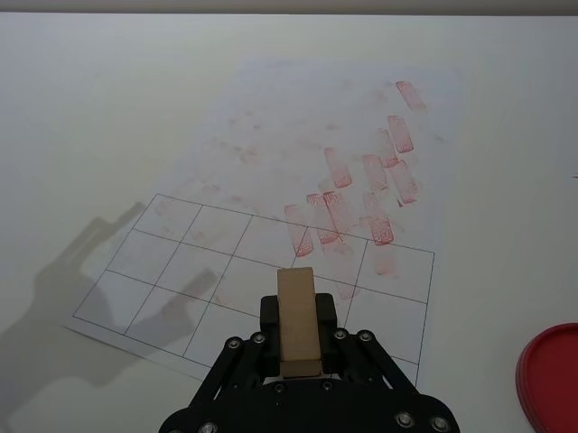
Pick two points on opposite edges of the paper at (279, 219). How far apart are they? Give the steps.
True size: about 19.1 cm
Edges: (148, 205), (442, 238)
Size in pixels = sqrt((442 - 148)^2 + (238 - 205)^2) = 296 px
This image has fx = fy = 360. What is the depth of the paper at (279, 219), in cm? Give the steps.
Depth = focal length * true size / size in pixels = 360 * 19.1 / 296 = 23.2 cm
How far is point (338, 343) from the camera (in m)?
0.146
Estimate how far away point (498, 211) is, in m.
0.204
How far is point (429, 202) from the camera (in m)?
0.214
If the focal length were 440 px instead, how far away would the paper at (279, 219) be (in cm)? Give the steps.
Depth = focal length * true size / size in pixels = 440 * 19.1 / 296 = 28.4 cm
